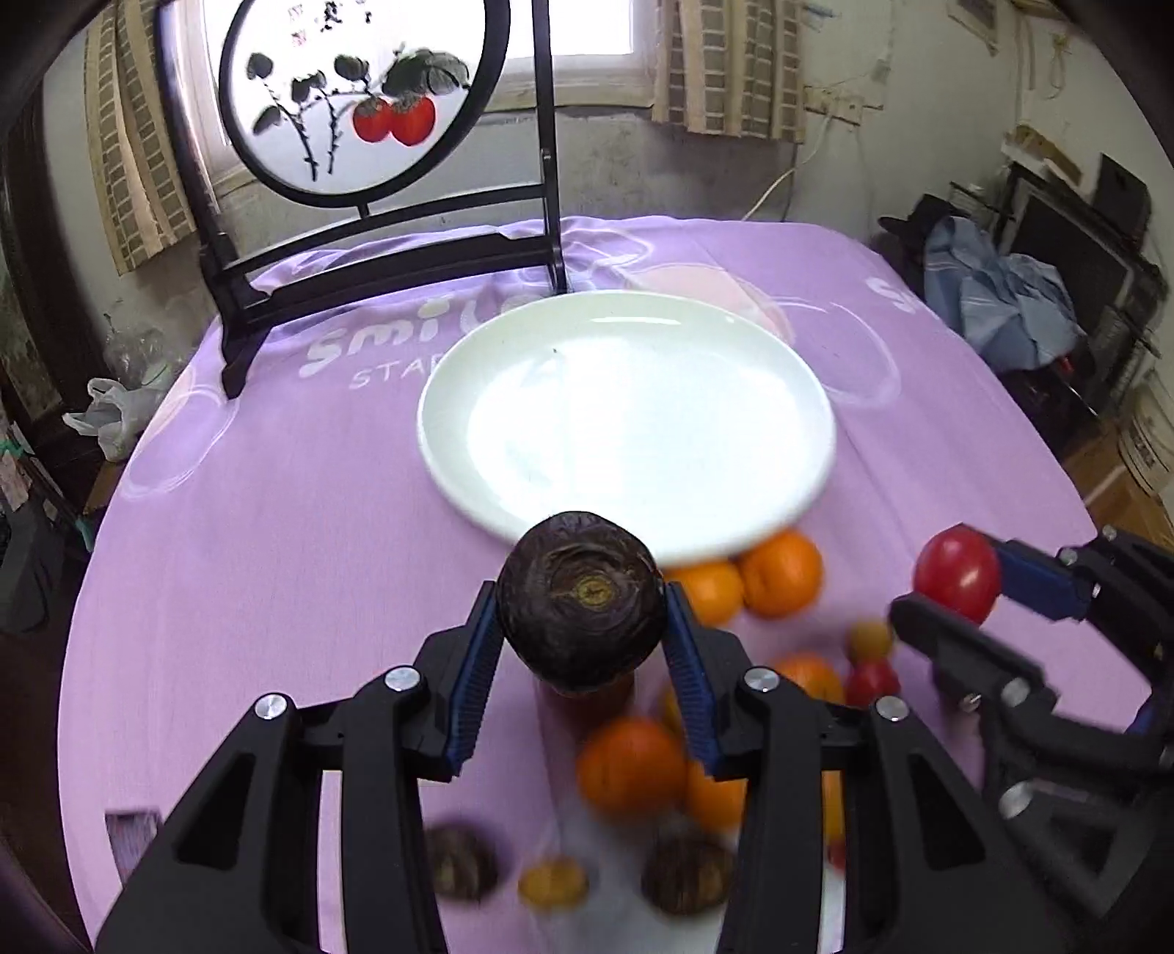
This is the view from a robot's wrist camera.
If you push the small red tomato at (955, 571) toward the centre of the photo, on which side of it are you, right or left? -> right
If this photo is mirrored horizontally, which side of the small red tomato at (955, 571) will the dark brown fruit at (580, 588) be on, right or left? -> right
